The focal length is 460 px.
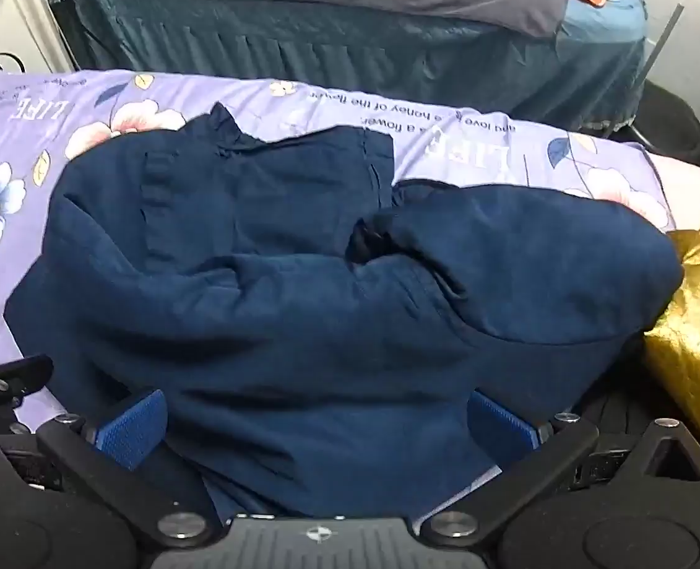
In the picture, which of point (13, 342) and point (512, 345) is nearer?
point (512, 345)

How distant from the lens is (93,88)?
50.1 centimetres

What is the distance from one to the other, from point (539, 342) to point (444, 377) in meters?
0.050

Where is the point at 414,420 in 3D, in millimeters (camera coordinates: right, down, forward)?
(30, 62, 205)

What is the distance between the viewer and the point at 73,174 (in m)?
0.196

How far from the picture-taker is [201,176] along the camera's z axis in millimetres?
276

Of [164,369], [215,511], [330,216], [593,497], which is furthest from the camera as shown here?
[330,216]

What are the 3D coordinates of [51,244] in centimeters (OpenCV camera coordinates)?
(-12.5, -1.7, 16.5)

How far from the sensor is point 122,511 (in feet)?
0.188

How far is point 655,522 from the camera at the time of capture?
0.167 ft

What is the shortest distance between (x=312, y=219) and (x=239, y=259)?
13.7 cm

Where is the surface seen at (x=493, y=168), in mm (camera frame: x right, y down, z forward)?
(147, -118, 445)

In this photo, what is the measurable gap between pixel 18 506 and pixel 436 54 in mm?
820

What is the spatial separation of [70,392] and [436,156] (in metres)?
0.388

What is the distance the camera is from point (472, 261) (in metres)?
0.177

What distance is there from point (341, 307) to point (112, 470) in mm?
105

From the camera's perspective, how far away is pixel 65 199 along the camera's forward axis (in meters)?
0.177

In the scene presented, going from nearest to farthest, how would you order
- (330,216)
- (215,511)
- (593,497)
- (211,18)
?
(593,497), (215,511), (330,216), (211,18)

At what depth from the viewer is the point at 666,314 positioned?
0.242 metres

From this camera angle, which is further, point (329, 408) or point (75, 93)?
point (75, 93)

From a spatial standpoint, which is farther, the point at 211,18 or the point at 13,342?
the point at 211,18

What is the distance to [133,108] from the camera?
48.1cm

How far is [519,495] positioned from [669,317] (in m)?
0.246
